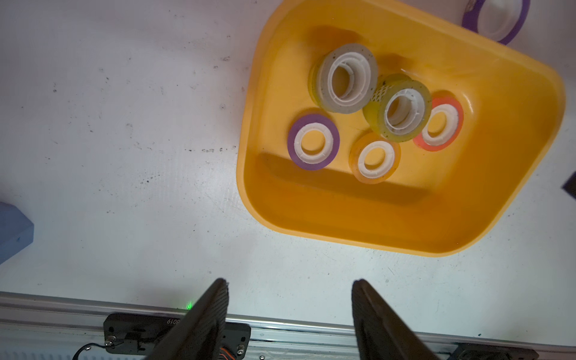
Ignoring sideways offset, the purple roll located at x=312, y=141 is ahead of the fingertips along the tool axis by 0.139 m.
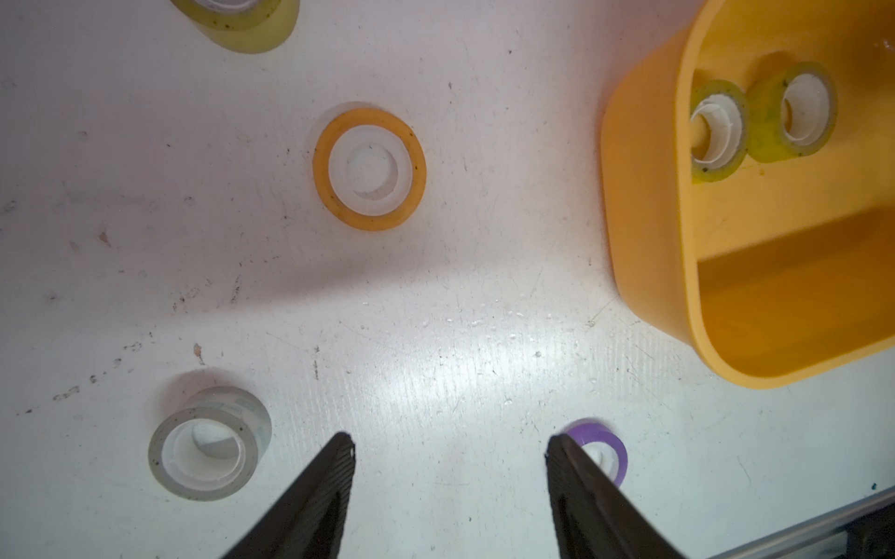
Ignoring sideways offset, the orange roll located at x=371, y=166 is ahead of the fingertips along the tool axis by 0.102 m.
